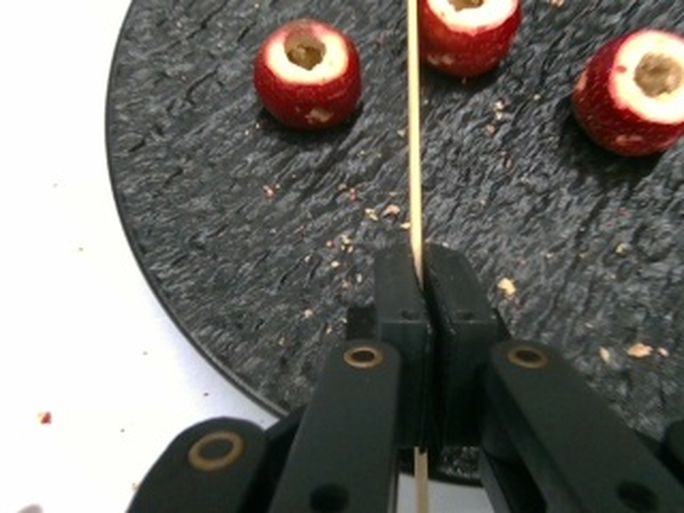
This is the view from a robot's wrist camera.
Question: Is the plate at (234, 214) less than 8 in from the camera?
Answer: Yes.

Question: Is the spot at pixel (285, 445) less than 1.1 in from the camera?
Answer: No.

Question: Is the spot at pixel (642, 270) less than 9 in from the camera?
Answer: Yes.

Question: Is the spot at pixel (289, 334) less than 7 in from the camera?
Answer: Yes.

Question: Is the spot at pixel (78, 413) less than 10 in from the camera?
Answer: Yes.

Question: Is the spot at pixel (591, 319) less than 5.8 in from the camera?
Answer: Yes.

